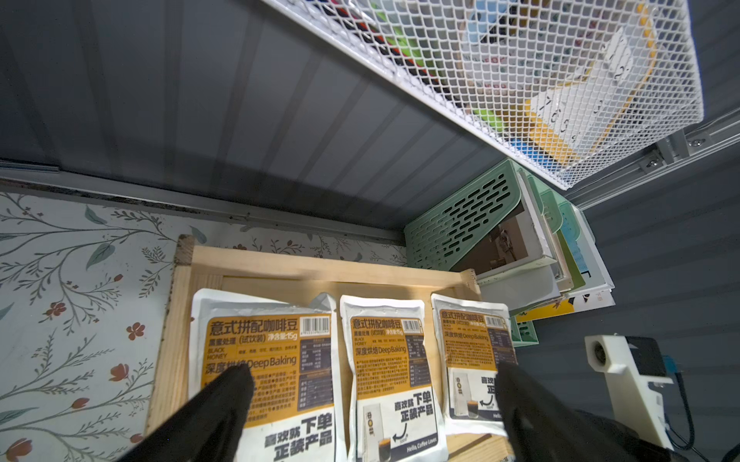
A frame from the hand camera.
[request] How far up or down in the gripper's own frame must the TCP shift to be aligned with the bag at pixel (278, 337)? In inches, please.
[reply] down: 1.6
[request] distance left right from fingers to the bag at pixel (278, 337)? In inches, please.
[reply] left: 2.2
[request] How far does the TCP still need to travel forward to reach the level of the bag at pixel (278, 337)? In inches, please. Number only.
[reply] 2.1
